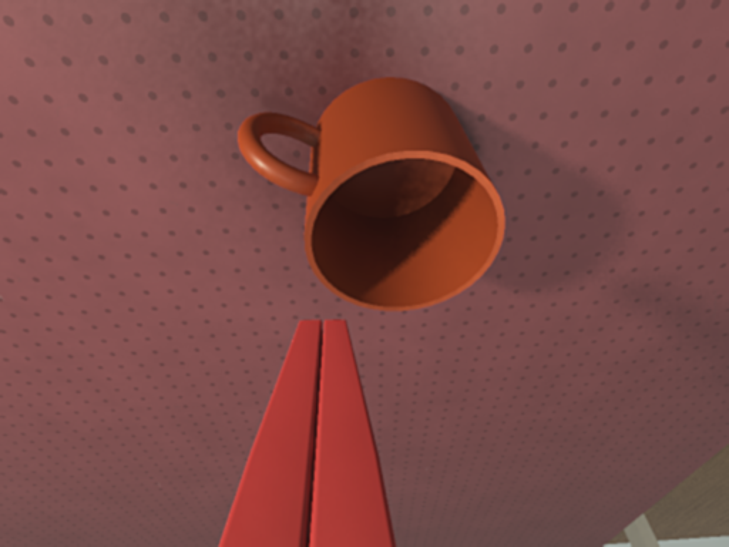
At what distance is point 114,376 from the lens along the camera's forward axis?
0.381m

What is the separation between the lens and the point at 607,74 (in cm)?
22.6

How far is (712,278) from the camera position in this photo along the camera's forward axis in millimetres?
338

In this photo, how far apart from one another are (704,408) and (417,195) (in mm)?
462

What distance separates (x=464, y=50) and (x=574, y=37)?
2.17 inches

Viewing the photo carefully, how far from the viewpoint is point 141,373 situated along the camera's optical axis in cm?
38.0

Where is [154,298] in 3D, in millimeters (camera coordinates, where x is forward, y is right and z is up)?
(318, -158, -19)

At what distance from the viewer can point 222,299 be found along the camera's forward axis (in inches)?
12.73

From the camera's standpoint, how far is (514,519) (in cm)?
70.8

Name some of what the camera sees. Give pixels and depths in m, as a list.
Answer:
- mug (389, 207): 0.270 m

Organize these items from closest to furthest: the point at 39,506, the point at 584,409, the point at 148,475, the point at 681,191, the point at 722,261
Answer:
the point at 681,191, the point at 722,261, the point at 584,409, the point at 148,475, the point at 39,506

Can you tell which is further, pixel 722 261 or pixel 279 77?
pixel 722 261

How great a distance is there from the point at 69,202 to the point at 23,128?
0.154 feet

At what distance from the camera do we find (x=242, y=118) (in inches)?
9.10

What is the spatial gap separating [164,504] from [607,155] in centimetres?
66.2

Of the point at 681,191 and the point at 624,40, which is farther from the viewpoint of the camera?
the point at 681,191

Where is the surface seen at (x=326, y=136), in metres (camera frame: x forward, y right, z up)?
(0.203, -0.018, 0.066)

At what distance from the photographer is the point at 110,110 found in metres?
0.224
